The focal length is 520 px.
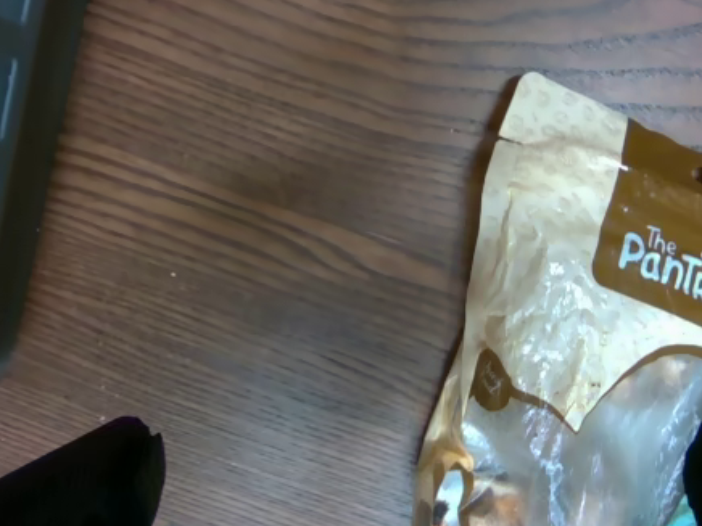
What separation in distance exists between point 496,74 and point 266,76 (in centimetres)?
8.9

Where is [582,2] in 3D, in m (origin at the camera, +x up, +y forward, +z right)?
(0.096, 0.184, 0.085)

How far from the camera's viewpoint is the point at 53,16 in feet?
0.633

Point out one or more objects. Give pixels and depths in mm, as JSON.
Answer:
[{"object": "pouch", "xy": [598, 375], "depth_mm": 170}]

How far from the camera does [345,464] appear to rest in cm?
23.9

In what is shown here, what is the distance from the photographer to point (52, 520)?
2.90 inches

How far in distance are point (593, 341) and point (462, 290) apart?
0.194 ft

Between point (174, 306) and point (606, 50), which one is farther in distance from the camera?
point (174, 306)

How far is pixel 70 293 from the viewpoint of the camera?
24.1 cm

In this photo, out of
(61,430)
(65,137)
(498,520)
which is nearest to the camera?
(498,520)

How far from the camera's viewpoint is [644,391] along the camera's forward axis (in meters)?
0.173

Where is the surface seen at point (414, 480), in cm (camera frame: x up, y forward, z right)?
(-9.9, 23.6, 2.9)

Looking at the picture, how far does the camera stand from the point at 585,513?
0.177 m

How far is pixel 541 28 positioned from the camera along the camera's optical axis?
188 mm

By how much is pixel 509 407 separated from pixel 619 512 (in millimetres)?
55

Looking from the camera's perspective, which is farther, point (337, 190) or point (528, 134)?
point (337, 190)

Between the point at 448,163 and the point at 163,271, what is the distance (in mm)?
128

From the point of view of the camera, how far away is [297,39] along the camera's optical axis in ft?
0.665
